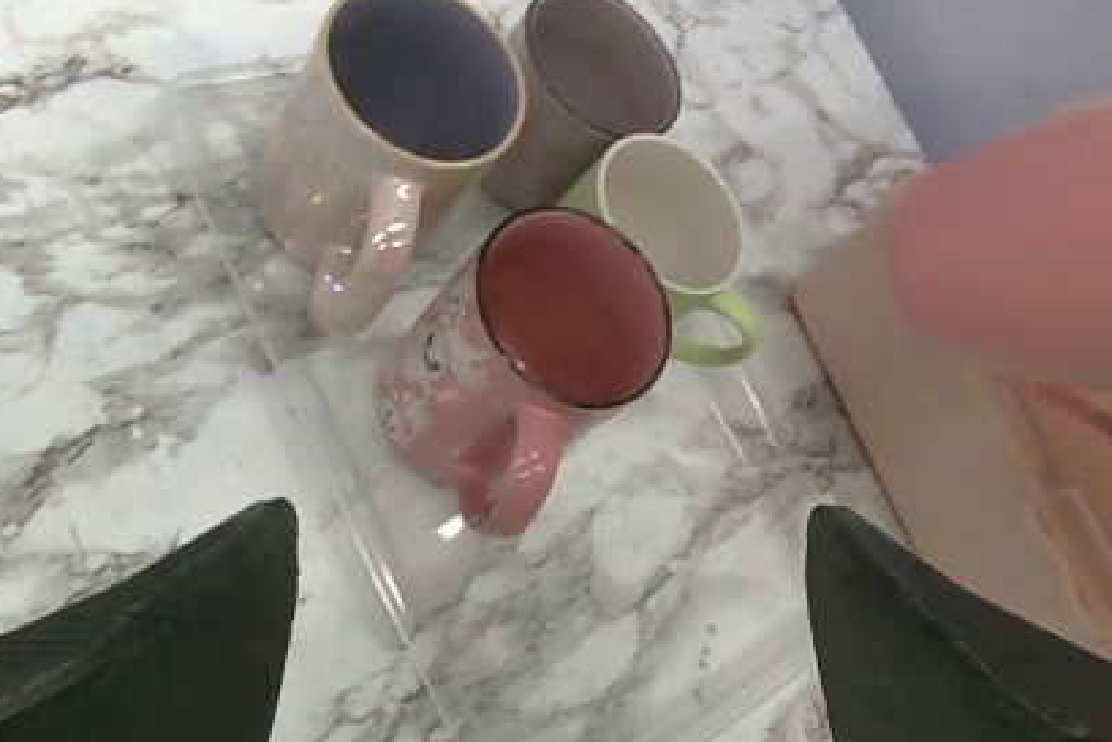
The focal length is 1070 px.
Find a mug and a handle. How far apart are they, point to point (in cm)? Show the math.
Mug: at (406, 101), depth ≈ 44.5 cm
Handle: at (357, 284), depth ≈ 41.4 cm
Offset across the image ≈ 8.0 cm
Depth offset = 44.5 - 41.4 = 3.1 cm
Distance = sqrt(offset across the image^2 + depth offset^2) = sqrt(8.0^2 + 3.1^2) = 8.6 cm
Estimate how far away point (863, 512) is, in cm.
63.0
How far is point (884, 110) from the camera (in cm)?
78.3
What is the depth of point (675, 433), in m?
0.576
